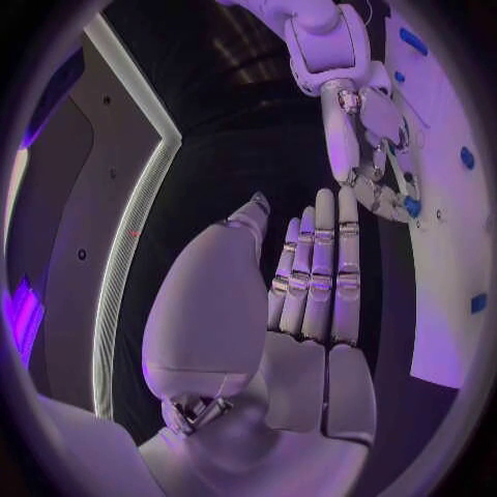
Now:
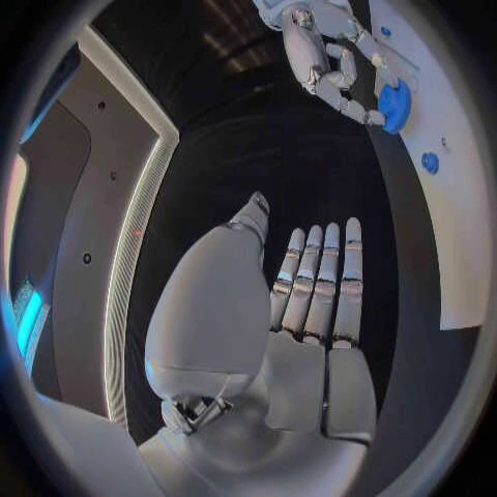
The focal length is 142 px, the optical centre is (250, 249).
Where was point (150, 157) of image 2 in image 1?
[151, 158]
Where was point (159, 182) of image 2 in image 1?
[159, 185]
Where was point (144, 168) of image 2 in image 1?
[144, 168]
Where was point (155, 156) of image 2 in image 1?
[157, 158]
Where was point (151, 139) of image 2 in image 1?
[154, 140]
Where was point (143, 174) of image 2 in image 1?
[143, 174]
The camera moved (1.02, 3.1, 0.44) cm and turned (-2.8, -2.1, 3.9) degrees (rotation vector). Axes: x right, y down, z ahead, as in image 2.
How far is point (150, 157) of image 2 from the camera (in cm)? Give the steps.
Match in image 1: (151, 158)
Lens distortion: too large to triangulate
Depth by eye ~ 130.9 cm
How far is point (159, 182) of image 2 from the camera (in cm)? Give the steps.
Match in image 1: (159, 185)
Lens distortion: too large to triangulate
Depth by eye ~ 137.9 cm
